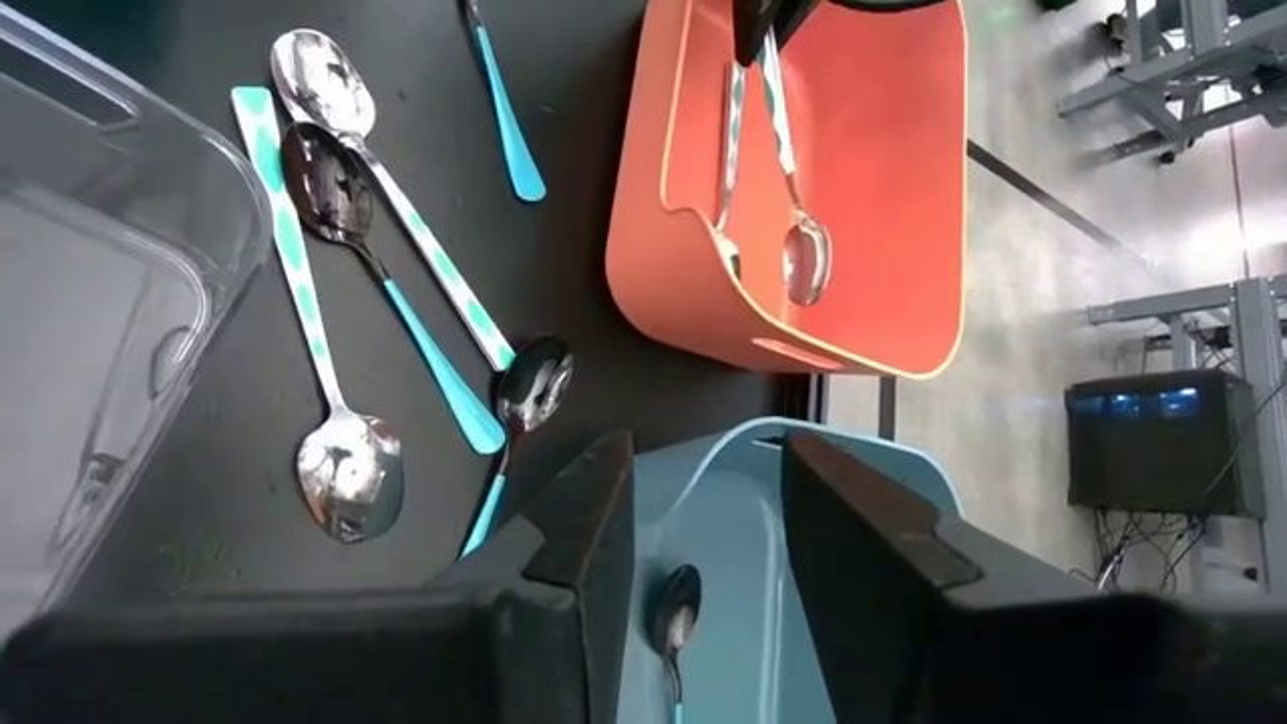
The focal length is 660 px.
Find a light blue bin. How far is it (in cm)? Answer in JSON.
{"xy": [708, 535], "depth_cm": 39.2}
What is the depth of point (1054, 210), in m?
2.653
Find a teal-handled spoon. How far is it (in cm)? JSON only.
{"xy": [328, 190], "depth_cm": 28.8}
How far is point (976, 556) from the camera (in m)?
0.066
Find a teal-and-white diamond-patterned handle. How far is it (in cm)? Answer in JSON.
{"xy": [252, 99], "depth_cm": 28.2}
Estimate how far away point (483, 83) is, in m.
0.352
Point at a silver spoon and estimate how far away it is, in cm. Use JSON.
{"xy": [807, 250], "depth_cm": 45.6}
